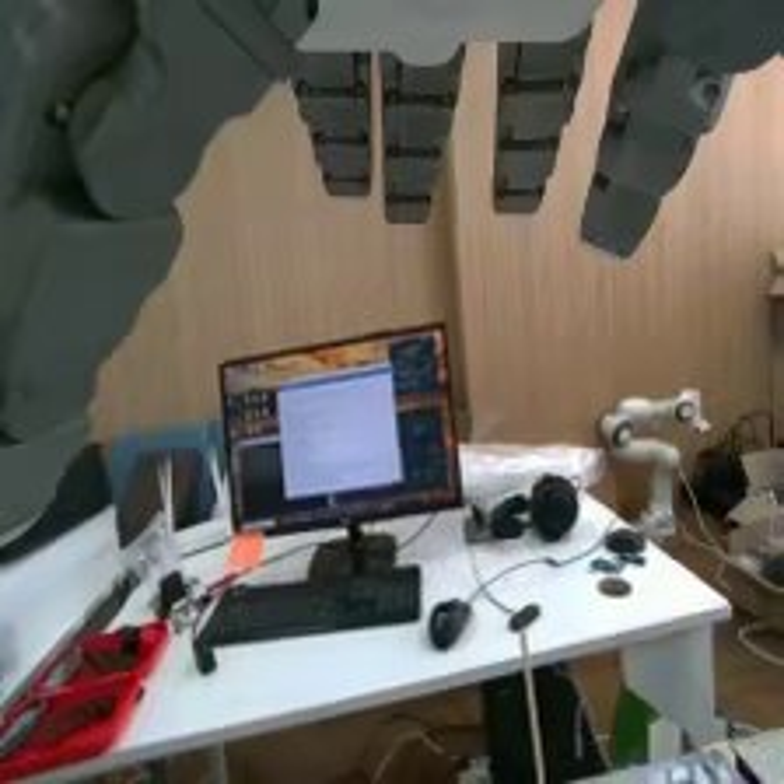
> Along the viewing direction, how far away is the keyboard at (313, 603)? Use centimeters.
96.1cm
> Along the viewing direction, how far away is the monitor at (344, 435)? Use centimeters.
109.6cm
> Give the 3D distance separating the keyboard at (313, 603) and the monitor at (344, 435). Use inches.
11.2in
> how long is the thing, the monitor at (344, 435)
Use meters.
0.525m
